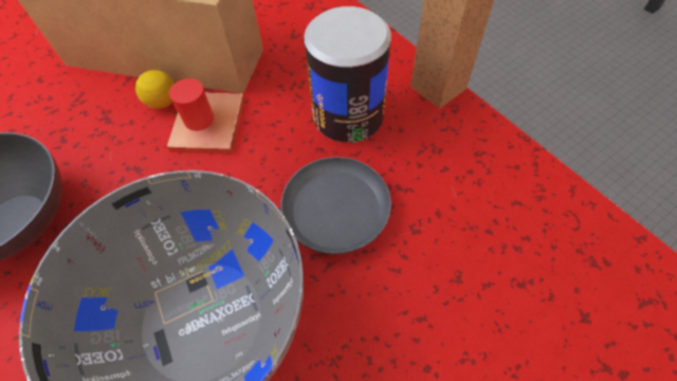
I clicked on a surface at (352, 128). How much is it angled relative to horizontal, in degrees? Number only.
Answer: 90
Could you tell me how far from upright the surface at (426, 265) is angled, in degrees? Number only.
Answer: 90
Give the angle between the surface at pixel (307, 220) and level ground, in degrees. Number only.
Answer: 0
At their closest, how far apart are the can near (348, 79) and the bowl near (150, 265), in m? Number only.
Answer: 0.12
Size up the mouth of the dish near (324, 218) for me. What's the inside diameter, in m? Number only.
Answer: 0.10
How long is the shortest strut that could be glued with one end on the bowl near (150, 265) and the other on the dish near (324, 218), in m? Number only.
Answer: 0.03
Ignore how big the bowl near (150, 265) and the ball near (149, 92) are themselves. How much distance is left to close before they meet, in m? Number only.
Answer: 0.15
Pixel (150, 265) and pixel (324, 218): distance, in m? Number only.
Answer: 0.15
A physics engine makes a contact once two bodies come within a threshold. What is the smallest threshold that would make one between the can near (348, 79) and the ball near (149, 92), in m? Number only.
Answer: 0.15
